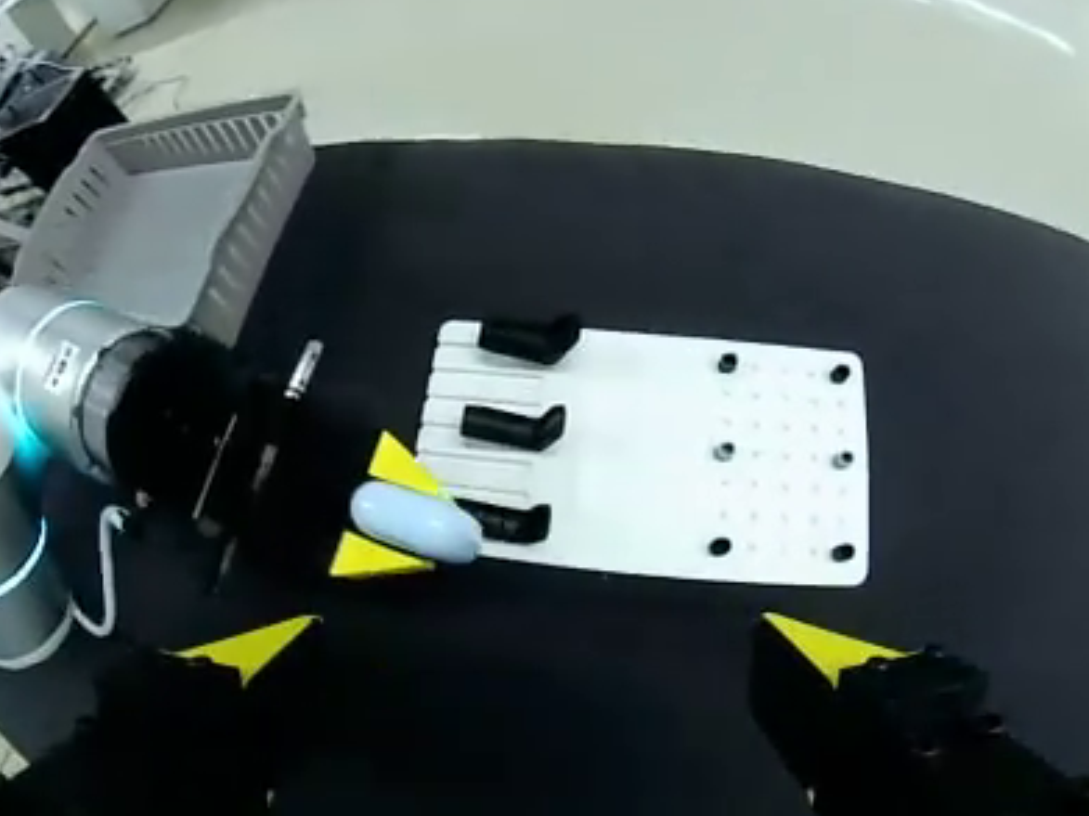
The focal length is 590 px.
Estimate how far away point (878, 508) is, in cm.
34.2
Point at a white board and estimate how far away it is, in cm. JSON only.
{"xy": [639, 488], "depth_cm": 35.9}
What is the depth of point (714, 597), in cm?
33.6
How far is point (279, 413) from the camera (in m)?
0.256
